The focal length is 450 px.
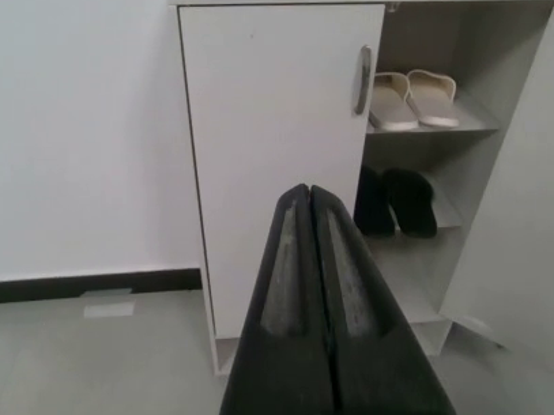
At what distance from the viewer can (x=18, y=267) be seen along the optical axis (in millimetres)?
941

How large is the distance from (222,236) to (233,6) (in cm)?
31.8

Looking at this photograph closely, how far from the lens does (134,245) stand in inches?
37.36

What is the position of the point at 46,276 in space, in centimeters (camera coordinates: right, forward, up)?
(-50.8, 96.3, -15.3)

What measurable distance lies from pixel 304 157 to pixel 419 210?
280 millimetres

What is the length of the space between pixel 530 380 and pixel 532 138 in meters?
0.537

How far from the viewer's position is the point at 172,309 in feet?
3.212

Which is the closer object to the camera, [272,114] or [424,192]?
[272,114]

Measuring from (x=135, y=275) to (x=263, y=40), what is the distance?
0.670m

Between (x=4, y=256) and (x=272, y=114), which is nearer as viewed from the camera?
(x=272, y=114)

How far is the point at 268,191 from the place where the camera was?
0.618 meters

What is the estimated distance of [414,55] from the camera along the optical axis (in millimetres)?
796

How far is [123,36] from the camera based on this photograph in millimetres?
691

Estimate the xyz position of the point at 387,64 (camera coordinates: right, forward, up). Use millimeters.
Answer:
(197, 802, 256)

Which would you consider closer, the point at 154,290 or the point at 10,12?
the point at 10,12

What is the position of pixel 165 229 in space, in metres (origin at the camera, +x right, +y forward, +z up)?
(-0.236, 0.932, -0.046)

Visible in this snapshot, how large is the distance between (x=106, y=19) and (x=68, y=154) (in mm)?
254

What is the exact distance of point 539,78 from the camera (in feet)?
1.866

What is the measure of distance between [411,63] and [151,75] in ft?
1.497

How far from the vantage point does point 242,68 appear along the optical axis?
51.2cm

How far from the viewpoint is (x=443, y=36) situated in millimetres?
780
